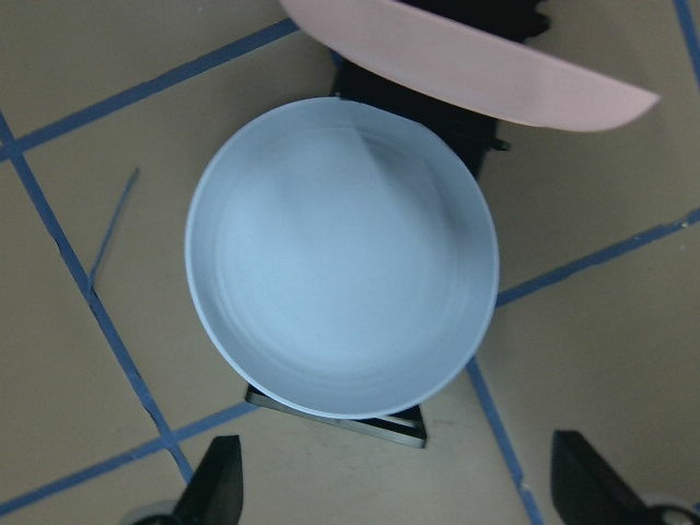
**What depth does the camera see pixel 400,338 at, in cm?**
Pixel 400,338 appears at a camera distance of 36 centimetres.

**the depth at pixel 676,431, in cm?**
Pixel 676,431 lies at roughly 41 centimetres from the camera.

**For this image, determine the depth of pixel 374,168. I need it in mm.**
Pixel 374,168 is at a depth of 351 millimetres.

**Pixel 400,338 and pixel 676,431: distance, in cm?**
The real-world distance between pixel 400,338 and pixel 676,431 is approximately 25 centimetres.

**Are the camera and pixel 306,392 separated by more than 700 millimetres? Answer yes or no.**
no

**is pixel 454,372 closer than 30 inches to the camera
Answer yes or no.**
yes

